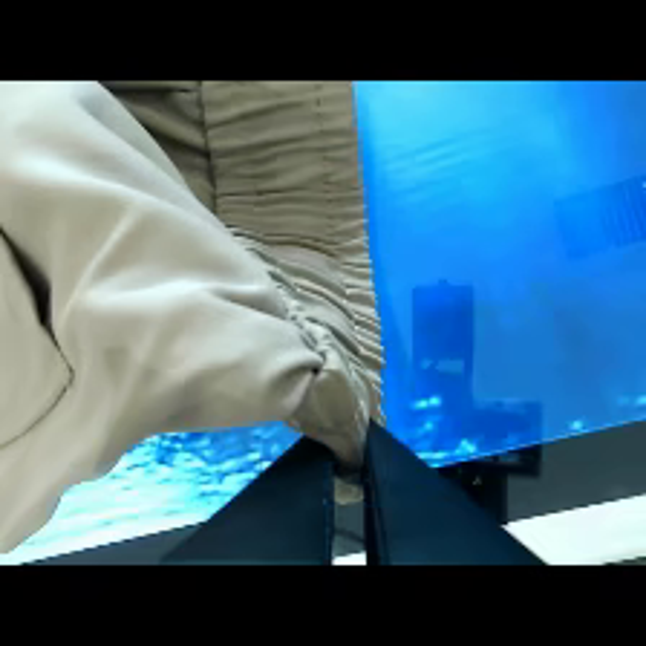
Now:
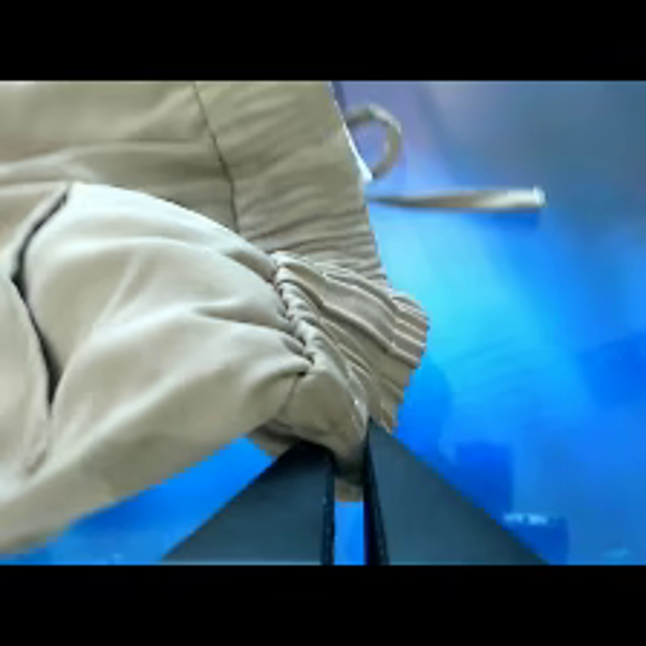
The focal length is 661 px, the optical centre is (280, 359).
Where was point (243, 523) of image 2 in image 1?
on the gripper
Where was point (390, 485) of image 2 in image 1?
on the gripper
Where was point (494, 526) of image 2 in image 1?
on the gripper
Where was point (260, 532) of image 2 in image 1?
on the gripper
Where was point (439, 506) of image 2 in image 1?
on the gripper
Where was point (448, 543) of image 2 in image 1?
on the gripper
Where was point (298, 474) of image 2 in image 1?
on the gripper
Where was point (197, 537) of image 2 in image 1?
on the gripper
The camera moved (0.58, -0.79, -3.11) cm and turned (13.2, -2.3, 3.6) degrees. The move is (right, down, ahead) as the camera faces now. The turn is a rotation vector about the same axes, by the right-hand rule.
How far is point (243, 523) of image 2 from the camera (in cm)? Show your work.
Same point in image 1: it moves with the camera, so can't triangulate
Estimated depth ≈ 11.0 cm
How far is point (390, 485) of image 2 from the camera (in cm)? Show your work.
Same point in image 1: it moves with the camera, so can't triangulate
Estimated depth ≈ 12.6 cm
